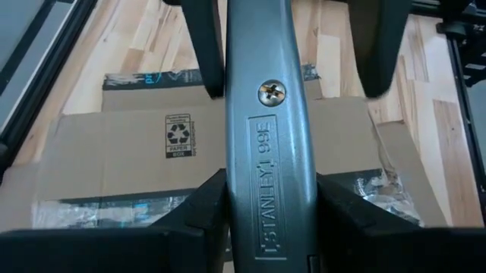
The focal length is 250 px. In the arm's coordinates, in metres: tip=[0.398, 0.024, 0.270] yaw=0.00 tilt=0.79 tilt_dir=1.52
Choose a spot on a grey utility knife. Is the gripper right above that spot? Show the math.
Grey utility knife: pixel (266, 144)
Spot straight below the gripper: (267, 181)
Error right in the image ≈ -0.005 m
Error up in the image ≈ 0.004 m
Image right, in the arm's axes = (cos(yaw), sin(yaw)) = (cos(0.00), sin(0.00)) = (1.000, 0.000)
Image up, in the arm's axes = (-sin(yaw), cos(yaw)) = (0.000, 1.000)
Move = error right · image right + error up · image up = -0.005 · (1.000, 0.000) + 0.004 · (0.000, 1.000) = (-0.005, 0.004) m
New position = tip + move = (0.398, 0.024) + (-0.005, 0.004) = (0.393, 0.028) m
Length of the move = √((-0.005)² + 0.004²) = 0.006 m
Lined up (within 0.02 m)? 0.006 < 0.02, so yes
